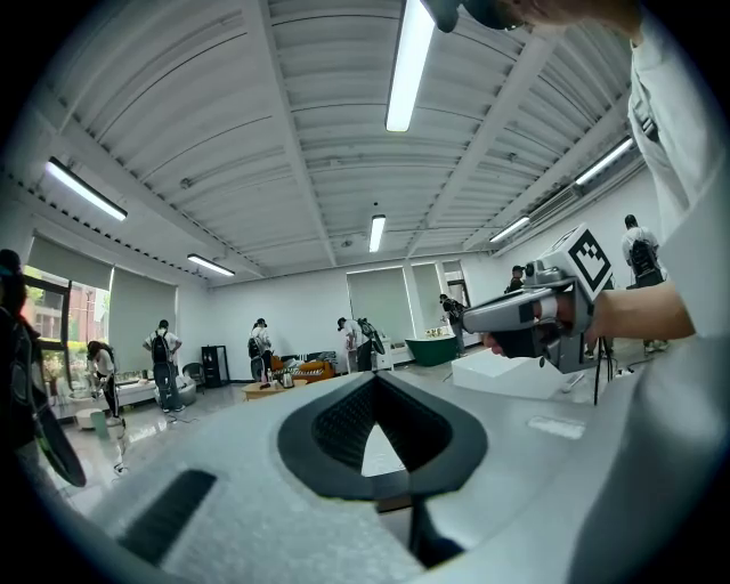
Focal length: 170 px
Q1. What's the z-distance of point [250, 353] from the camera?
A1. ~299 cm.

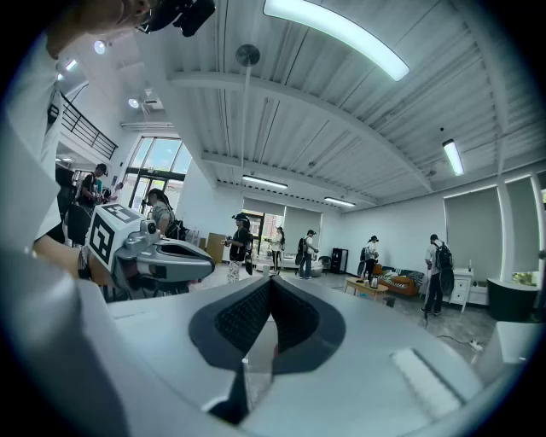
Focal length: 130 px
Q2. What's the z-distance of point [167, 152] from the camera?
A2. ~462 cm.

